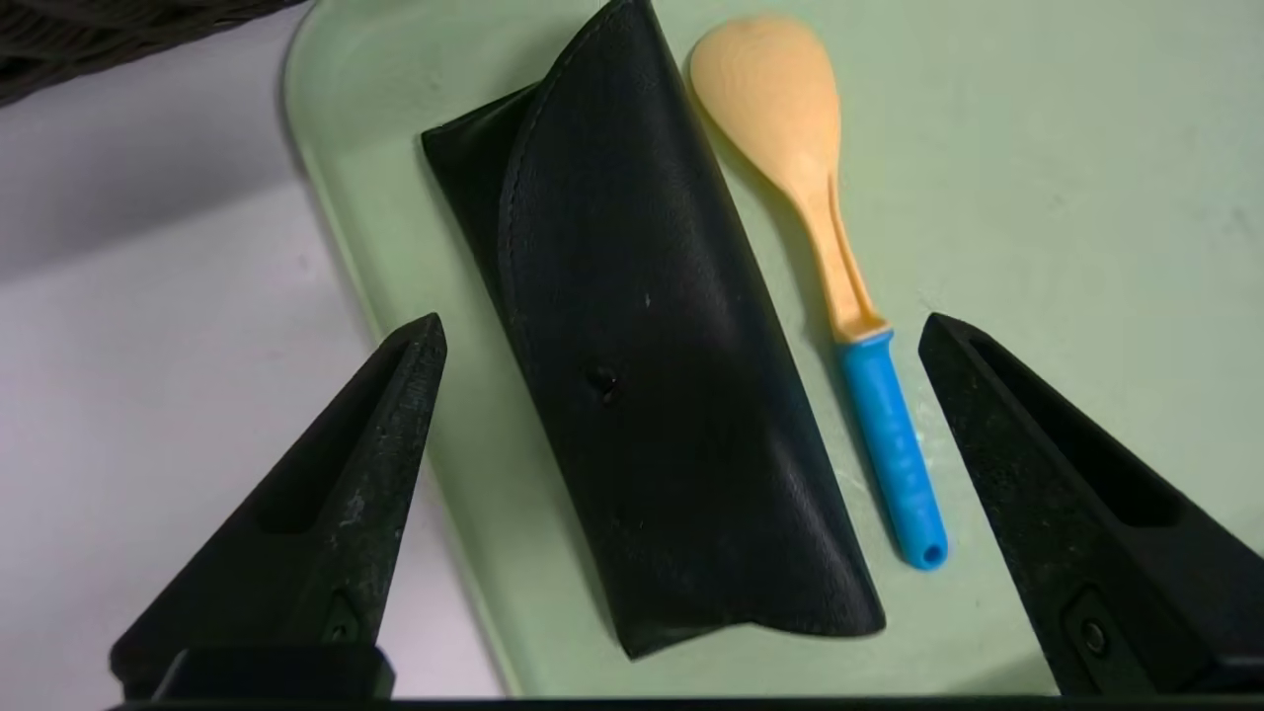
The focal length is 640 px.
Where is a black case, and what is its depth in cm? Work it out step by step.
Pixel: (577, 171)
Edges: (540, 83), (756, 622)
Size in the image = √((756 - 540)² + (622 - 83)²) = 581 px
Real size ≈ 14.3 cm
Distance from the camera = focal length × real size / size in the image = 640 × 14.3 / 581 = 15.8 cm
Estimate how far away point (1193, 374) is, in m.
0.208
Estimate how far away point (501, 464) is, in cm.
18.8
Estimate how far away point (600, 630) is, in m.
0.190
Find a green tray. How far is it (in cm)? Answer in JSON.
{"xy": [1055, 136], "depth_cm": 20.2}
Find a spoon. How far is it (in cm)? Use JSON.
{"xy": [761, 70], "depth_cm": 18.2}
